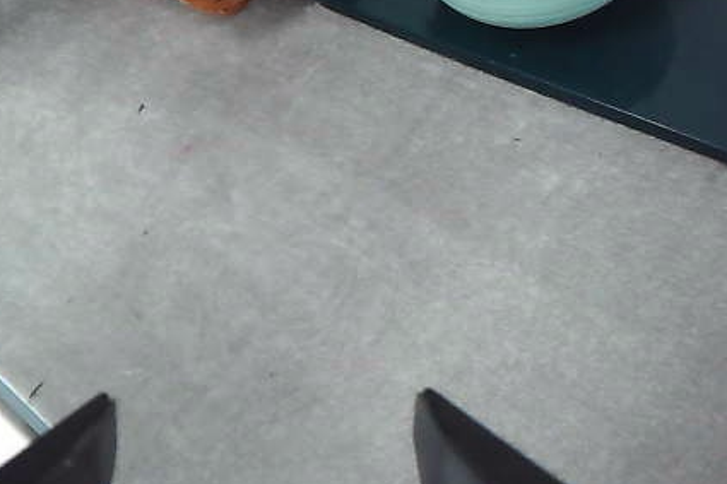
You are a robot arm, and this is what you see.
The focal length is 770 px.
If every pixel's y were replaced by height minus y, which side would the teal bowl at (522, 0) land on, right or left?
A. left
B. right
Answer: B
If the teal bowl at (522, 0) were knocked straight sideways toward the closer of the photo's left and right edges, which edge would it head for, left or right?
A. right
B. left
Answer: A
